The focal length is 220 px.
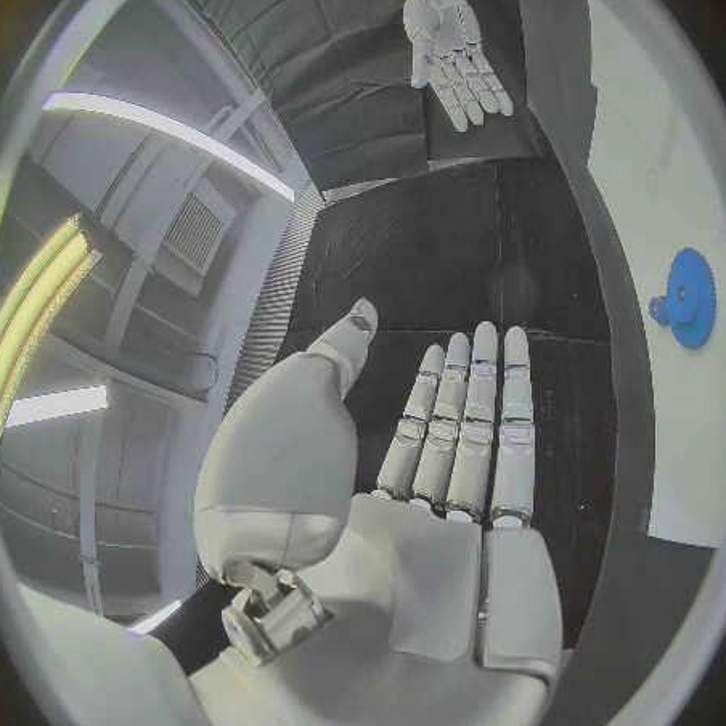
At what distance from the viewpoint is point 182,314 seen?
135.2 centimetres

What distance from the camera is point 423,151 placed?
87.7cm

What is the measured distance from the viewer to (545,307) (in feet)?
1.95

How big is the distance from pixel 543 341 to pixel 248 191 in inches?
99.06

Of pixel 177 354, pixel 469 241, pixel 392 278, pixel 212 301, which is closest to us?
pixel 469 241

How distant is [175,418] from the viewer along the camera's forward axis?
1.24 metres

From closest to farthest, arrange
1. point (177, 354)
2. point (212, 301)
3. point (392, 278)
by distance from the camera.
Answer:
1. point (392, 278)
2. point (177, 354)
3. point (212, 301)

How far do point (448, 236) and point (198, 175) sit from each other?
1606 mm

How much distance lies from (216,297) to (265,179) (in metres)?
0.96

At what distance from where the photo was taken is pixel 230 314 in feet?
5.38

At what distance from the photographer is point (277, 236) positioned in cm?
192.1

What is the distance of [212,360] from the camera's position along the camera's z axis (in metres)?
1.53

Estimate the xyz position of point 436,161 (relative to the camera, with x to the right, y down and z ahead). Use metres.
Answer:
(0.381, -0.864, 0.938)

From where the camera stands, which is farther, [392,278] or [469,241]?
[392,278]

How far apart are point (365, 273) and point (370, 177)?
481 mm

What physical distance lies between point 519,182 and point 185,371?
2303 mm

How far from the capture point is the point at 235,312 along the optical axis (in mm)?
1657

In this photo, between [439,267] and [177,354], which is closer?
[439,267]

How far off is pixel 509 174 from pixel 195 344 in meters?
2.23

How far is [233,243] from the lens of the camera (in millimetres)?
1708

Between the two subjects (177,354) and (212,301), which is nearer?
(177,354)

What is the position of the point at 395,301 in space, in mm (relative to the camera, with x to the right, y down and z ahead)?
(141, -214, 917)

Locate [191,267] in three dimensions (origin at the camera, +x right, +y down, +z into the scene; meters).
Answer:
(-1.390, -0.634, 1.396)
